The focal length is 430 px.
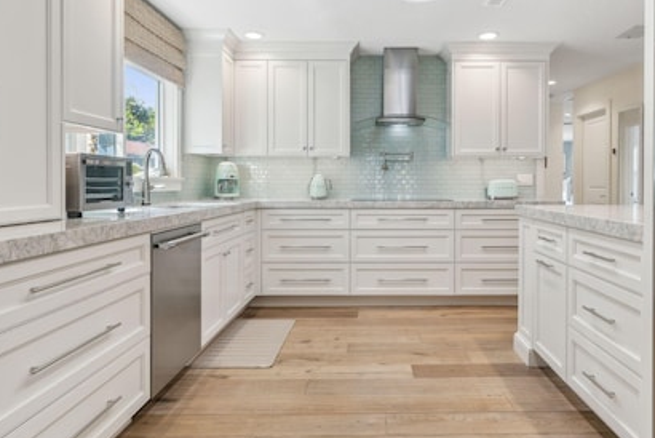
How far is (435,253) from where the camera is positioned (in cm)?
382

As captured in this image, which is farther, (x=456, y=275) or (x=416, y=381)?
(x=456, y=275)

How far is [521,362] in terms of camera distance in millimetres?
2534

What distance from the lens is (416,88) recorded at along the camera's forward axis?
13.9 feet

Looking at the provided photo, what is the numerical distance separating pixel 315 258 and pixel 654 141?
299 cm

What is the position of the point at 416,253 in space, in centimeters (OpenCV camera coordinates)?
(82, 31, 384)

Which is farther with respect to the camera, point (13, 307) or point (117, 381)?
point (117, 381)

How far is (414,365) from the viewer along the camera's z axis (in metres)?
2.57

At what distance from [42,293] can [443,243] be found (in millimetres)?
3079

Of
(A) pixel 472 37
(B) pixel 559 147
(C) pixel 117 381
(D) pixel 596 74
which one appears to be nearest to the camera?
(C) pixel 117 381

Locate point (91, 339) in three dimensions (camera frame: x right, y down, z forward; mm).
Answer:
(-810, 417, 1628)

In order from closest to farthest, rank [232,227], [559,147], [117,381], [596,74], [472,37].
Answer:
[117,381] < [232,227] < [472,37] < [596,74] < [559,147]

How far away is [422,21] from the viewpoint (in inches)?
136

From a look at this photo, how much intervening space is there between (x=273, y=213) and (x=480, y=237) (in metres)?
1.87

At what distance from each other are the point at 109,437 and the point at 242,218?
1925 millimetres

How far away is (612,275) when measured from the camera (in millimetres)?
1508

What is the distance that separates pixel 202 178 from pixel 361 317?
2066 mm

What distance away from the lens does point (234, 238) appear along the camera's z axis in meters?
3.27

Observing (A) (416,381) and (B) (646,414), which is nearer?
(B) (646,414)

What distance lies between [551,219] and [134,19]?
9.74 ft

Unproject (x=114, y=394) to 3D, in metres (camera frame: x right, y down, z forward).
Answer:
(-0.80, 0.67, 1.78)

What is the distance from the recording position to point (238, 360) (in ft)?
9.06

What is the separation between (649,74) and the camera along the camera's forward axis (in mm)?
1232
